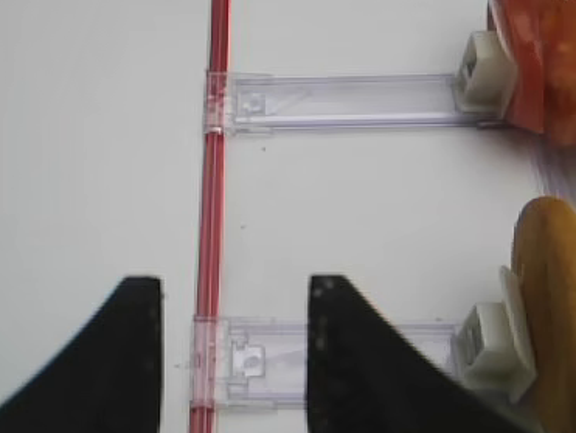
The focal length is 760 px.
Estimate depth: the point at column 235, row 228. Roughly is fine.
Answer:
From the lens, the point at column 235, row 228 is about 37 cm away.
How far does the point at column 297, row 28 lie from the point of view of this shot? Roughly is fine.
Answer:
The point at column 297, row 28 is at a depth of 43 cm.
camera to the point at column 455, row 109 distance pls
Roughly is fine.
Answer:
From the lens, the point at column 455, row 109 is about 40 cm away.
What's the depth to the point at column 533, row 238? Roughly is fine.
Answer:
The depth of the point at column 533, row 238 is 28 cm.
Say how far the point at column 455, row 109 is from the point at column 235, row 228. Roughly is fine.
Answer:
The distance separating the point at column 455, row 109 and the point at column 235, row 228 is roughly 13 cm.
